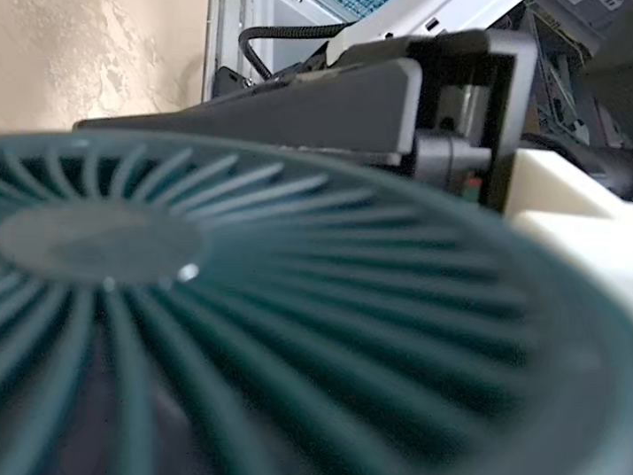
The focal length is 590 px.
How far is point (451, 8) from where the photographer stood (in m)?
0.466

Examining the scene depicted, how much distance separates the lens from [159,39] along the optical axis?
0.564m

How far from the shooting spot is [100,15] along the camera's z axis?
51.8 cm

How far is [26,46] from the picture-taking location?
17.58 inches
